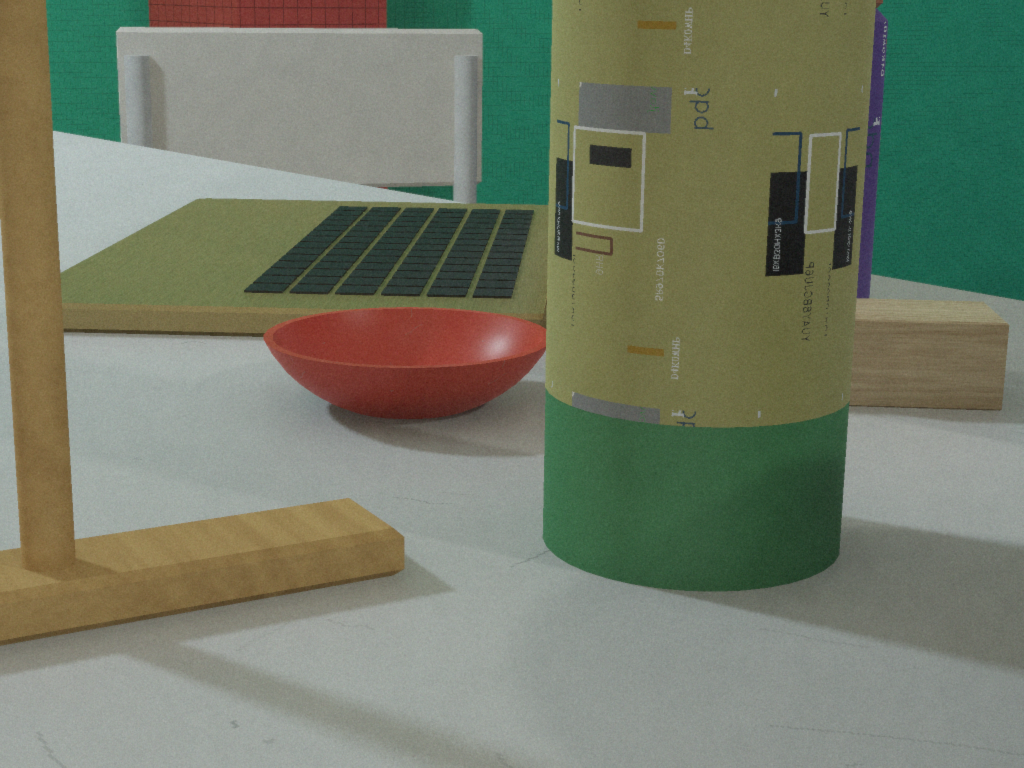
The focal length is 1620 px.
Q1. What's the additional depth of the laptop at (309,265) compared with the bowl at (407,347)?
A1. 155 millimeters

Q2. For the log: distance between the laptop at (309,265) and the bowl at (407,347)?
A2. 170 millimeters

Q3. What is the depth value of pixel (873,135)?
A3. 647 millimeters

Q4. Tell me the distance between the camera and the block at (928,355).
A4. 545 millimeters

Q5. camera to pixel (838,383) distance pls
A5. 386 millimeters

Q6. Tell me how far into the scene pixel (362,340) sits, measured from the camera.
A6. 579 millimeters

